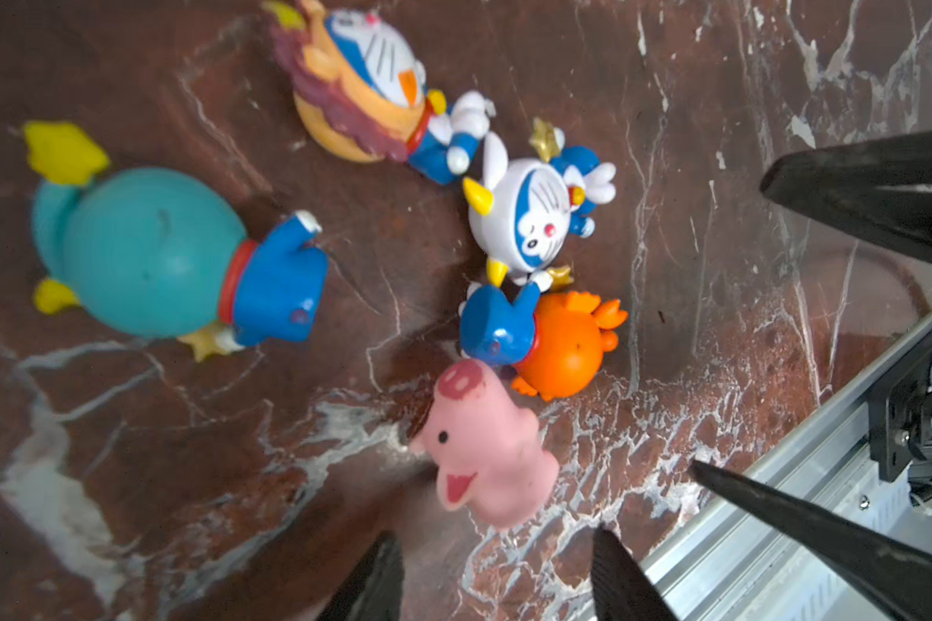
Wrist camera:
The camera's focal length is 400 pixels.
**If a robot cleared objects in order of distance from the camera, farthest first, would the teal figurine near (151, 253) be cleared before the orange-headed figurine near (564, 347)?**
no

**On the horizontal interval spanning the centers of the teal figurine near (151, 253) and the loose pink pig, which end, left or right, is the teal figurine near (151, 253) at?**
left

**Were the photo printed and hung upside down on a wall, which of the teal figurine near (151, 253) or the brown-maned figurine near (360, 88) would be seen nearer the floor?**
the brown-maned figurine

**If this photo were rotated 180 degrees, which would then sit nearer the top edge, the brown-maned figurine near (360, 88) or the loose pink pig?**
the loose pink pig

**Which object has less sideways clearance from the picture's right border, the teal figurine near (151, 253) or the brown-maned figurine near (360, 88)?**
the brown-maned figurine

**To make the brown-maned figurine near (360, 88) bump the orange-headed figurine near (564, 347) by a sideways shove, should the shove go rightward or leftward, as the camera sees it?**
rightward

